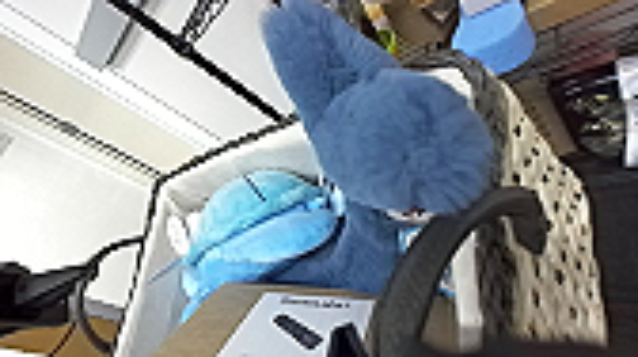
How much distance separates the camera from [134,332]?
1.000ft

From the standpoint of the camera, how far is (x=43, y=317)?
34.6 cm

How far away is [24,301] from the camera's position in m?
0.34

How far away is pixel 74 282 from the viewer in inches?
13.40

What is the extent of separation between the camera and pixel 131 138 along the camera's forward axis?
1.21m

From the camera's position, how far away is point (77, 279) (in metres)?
0.34

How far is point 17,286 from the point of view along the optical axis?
1.121 feet

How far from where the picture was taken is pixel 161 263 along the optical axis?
0.35 m

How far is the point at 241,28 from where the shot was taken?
619 millimetres
